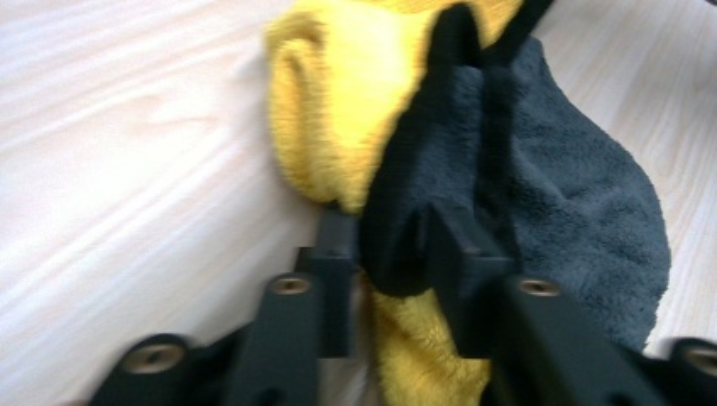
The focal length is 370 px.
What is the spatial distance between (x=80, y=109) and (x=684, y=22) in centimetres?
41.2

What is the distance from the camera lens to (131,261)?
0.359ft

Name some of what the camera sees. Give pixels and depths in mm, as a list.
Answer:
- cloth (541, 185): 120 mm

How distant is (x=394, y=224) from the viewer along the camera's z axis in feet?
0.29

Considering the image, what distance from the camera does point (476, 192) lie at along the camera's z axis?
0.342 feet

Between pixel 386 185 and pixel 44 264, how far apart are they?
0.326 ft

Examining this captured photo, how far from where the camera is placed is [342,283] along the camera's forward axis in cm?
7.4

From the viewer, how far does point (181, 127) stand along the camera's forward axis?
0.442 ft

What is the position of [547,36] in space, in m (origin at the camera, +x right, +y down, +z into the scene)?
(0.121, -0.107, 0.234)

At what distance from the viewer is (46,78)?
13.1 cm

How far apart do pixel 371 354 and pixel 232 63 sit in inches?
5.05

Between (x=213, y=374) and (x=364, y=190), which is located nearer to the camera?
(x=213, y=374)

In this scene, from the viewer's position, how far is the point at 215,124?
0.14 metres

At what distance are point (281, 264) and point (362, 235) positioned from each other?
0.04 metres

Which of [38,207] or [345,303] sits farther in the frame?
[38,207]

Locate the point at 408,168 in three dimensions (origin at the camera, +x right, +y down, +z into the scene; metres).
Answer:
(0.013, -0.009, 0.094)

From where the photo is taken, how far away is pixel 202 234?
11.9 cm

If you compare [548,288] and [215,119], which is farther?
[215,119]
